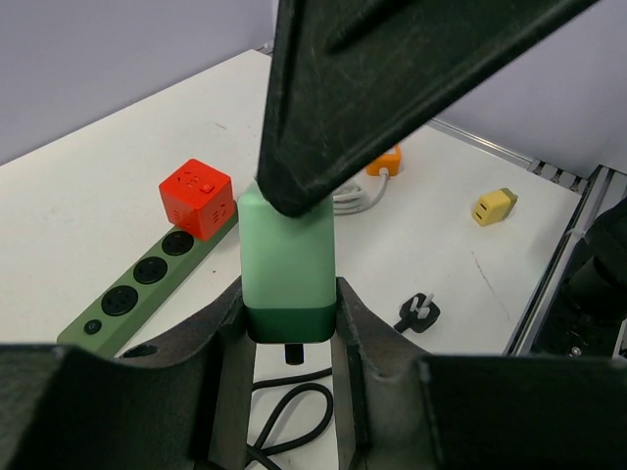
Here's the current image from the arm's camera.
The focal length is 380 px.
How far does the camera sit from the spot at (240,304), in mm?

113

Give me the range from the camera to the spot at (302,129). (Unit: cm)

8.4

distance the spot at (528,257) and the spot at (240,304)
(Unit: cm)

48.9

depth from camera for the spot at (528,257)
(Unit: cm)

49.7

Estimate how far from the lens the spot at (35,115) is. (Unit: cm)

57.0

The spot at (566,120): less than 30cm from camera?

No

